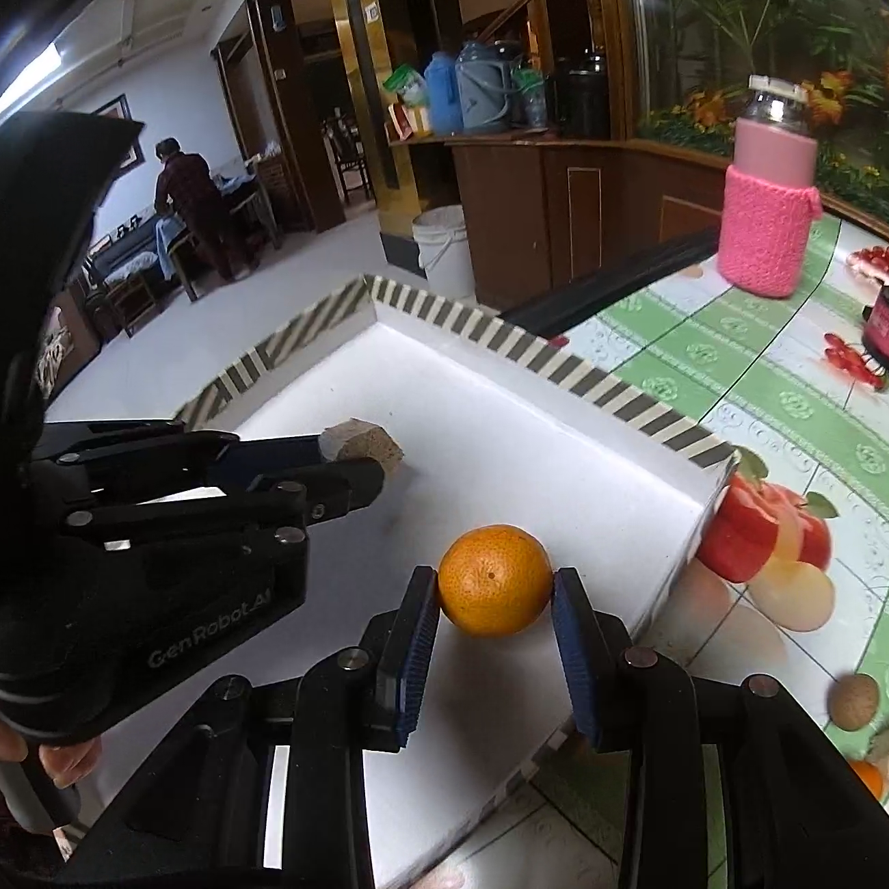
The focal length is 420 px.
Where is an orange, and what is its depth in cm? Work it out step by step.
Location: (494, 580)
Edge pixels: (438, 580), (552, 580)
Apparent size = 552 − 438 = 114 px
Physical size ≈ 3.1 cm
Distance from the camera = focal length × physical size / apparent size = 420 × 3.1 / 114 = 11.4 cm
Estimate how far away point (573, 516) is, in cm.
16.7
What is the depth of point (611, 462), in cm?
18.0
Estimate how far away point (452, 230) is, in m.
1.493
